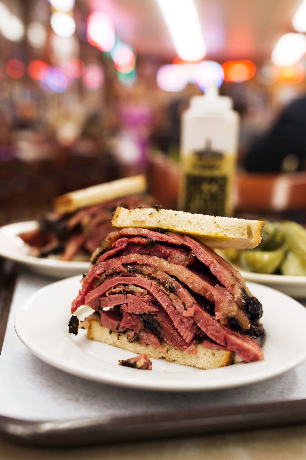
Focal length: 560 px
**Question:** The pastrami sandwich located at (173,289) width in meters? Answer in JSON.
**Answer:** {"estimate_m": 0.125}

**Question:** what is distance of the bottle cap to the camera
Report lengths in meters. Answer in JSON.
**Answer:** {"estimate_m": 0.577}

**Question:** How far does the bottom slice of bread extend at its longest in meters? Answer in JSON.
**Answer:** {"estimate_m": 0.099}

